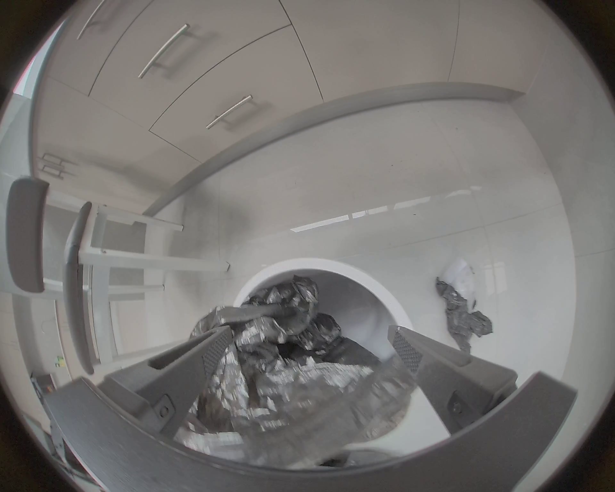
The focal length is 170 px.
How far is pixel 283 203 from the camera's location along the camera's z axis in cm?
48.7

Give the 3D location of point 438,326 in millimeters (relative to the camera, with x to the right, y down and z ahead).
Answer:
(305, 188, 299)

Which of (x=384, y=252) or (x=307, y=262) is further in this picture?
(x=384, y=252)

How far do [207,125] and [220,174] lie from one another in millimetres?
295

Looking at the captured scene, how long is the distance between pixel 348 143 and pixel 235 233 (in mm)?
465

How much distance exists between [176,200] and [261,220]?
0.622 m

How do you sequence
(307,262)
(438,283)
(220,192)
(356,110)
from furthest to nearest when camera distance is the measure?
(220,192)
(356,110)
(438,283)
(307,262)

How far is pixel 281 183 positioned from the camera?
50.1 centimetres

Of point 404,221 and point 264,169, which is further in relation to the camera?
point 264,169

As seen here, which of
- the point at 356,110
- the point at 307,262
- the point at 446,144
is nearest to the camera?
the point at 307,262

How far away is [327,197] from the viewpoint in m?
0.442

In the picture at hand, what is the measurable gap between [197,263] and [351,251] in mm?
416

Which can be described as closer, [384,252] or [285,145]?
[384,252]

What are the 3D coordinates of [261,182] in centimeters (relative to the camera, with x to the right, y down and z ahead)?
(-15.4, -21.5, 52.9)

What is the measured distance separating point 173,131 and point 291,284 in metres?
0.537

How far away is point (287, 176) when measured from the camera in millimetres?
496

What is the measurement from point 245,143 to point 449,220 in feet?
2.230

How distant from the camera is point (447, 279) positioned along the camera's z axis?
278 millimetres

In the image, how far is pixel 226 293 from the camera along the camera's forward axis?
512mm

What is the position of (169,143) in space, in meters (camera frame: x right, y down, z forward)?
(-0.425, -0.315, 0.365)

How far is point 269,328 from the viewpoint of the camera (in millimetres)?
159

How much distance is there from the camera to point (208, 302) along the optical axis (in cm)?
53.8

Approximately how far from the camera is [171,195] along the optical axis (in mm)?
705
